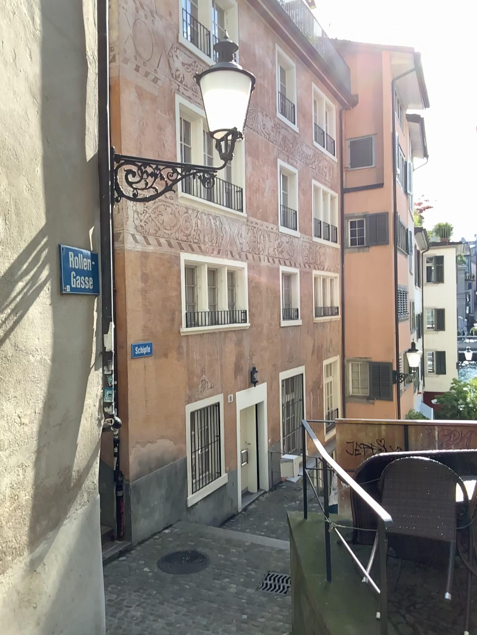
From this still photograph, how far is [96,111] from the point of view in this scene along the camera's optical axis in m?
3.70

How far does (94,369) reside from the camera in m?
3.75

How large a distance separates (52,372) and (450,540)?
2526 millimetres

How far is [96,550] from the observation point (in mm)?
3824

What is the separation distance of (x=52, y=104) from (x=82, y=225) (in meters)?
0.78

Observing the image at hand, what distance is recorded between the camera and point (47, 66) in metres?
3.15

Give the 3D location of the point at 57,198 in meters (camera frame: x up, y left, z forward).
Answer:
(0.72, 1.12, 3.25)

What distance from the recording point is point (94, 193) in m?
3.75

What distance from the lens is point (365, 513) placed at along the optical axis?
4.18 metres

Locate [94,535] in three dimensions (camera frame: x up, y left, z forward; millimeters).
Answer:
(-1573, 1035, 3779)

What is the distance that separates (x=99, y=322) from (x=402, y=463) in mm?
2271

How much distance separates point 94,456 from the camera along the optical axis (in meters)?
3.77

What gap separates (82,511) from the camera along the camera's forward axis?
3623 millimetres

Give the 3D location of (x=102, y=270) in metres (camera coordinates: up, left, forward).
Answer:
(0.32, 0.98, 3.76)

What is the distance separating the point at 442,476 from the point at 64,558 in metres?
2.42

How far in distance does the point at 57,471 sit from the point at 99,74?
2683 mm

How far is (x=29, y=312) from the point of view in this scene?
292 cm

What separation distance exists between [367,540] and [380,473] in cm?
95
